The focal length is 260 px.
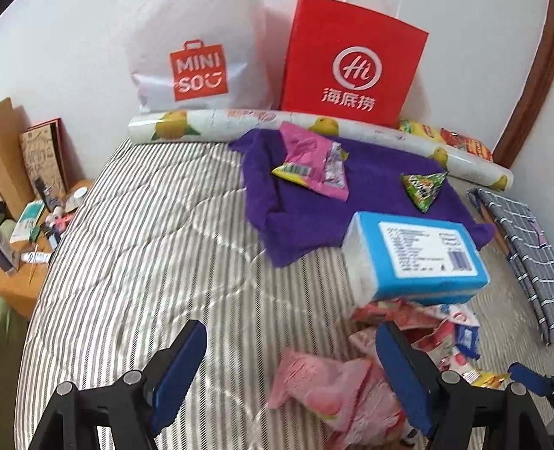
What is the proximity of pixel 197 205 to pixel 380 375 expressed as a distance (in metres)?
0.270

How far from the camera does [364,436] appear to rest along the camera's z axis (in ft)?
0.392

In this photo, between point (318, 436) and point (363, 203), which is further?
point (363, 203)

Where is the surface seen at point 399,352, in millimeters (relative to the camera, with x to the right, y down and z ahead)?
(44, 45, 79)

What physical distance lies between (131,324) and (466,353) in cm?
33.0

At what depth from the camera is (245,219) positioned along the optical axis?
0.308 metres

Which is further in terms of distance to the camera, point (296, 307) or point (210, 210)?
point (210, 210)

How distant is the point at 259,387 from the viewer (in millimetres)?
179

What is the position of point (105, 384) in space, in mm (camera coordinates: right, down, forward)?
(-150, 128, 155)

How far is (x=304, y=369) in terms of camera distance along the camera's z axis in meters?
0.172

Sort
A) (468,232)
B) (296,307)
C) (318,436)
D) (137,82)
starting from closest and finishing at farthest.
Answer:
(318,436), (296,307), (468,232), (137,82)

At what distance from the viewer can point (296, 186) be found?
354mm

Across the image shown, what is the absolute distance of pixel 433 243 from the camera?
0.770ft

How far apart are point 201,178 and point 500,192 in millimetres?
700

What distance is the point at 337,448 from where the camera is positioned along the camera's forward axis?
0.399 feet

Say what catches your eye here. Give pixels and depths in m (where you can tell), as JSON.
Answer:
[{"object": "purple towel", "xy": [296, 215]}, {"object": "cluttered wooden side table", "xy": [36, 232]}, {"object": "green triangular packet", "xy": [424, 187], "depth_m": 0.348}, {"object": "lemon-print roll", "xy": [210, 123], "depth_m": 0.385}, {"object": "pink packet", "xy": [317, 164], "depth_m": 0.331}, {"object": "white MINISO bag", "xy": [198, 44], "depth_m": 0.315}]

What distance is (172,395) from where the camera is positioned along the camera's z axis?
2.69 inches

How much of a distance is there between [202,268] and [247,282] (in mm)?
48
